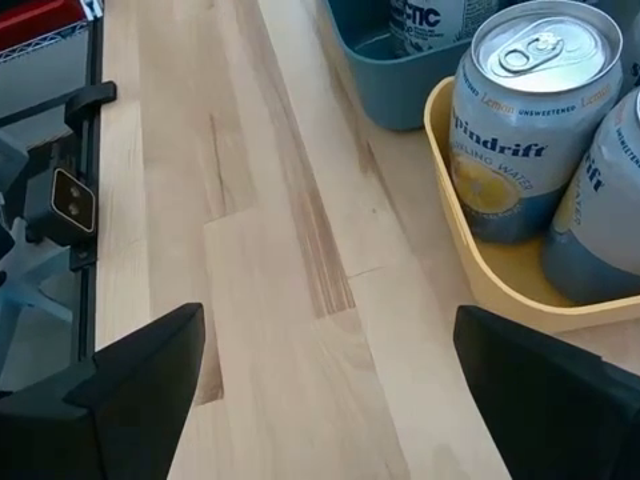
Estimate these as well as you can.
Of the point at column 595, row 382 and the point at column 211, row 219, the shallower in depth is the point at column 595, row 382.
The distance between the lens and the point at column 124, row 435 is 64 millimetres.
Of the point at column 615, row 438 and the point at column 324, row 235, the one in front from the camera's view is the point at column 615, row 438.
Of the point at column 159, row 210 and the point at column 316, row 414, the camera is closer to the point at column 316, row 414.
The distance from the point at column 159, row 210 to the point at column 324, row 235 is 142 millimetres.
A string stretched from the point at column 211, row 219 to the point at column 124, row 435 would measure 276 millimetres.
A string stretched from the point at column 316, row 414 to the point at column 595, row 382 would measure 202 millimetres.
